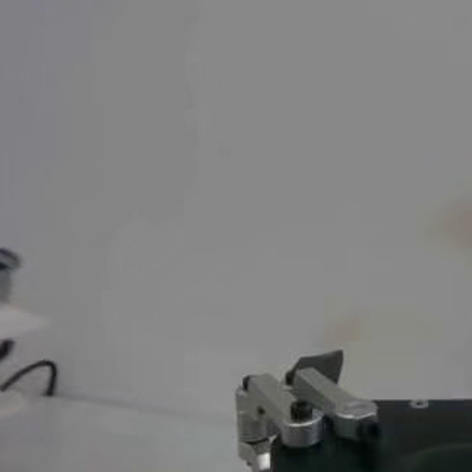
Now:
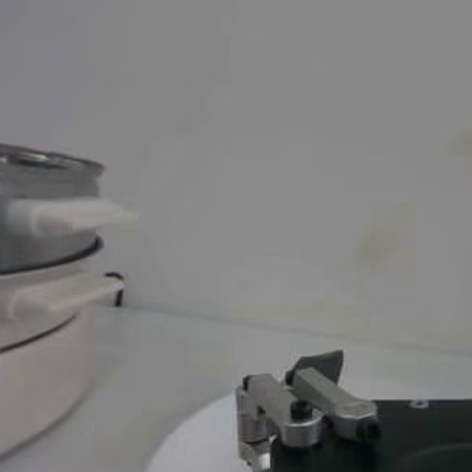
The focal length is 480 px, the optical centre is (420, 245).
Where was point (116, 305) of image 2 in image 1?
[47, 394]
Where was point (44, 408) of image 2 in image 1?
out of view
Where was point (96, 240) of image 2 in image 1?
[5, 344]
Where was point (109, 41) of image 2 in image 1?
[61, 114]
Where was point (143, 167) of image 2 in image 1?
[88, 244]
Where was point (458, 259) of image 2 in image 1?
[423, 342]
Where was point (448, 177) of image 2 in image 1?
[412, 257]
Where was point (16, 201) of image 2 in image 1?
out of view
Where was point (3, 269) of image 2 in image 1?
out of view
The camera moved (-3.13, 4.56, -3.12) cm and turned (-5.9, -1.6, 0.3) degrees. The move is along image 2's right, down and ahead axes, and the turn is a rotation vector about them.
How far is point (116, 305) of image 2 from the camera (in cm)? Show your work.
Same point in image 1: (47, 394)
Lens distortion: too large to triangulate
Estimated depth ≈ 68.5 cm
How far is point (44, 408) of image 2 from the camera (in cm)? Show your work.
Same point in image 1: out of view, so can't triangulate
Estimated depth ≈ 38.0 cm
